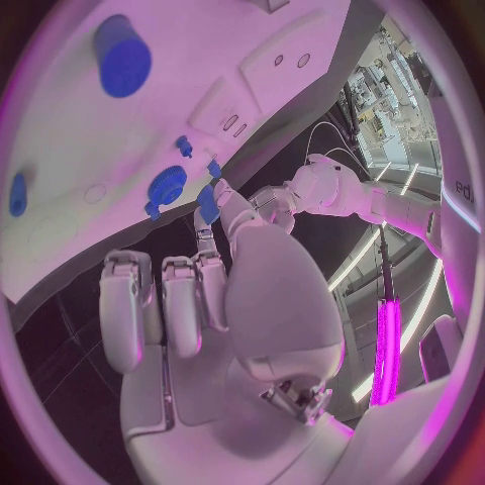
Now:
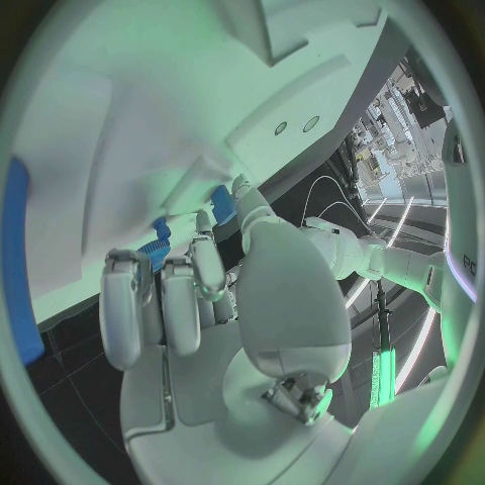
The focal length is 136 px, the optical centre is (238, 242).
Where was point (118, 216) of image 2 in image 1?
[154, 120]
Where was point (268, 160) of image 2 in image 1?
[270, 91]
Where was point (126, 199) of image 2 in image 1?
[164, 102]
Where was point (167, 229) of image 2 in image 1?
[189, 145]
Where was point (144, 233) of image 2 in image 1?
[168, 153]
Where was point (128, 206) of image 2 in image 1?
[163, 112]
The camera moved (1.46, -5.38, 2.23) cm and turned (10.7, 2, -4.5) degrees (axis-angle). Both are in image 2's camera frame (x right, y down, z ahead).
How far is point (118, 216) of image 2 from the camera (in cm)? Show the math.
Match in image 1: (154, 120)
Lens distortion: too large to triangulate
Estimated depth ≈ 7.0 cm
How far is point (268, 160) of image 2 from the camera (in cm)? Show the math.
Match in image 1: (270, 91)
Lens distortion: too large to triangulate
Estimated depth ≈ 14.3 cm
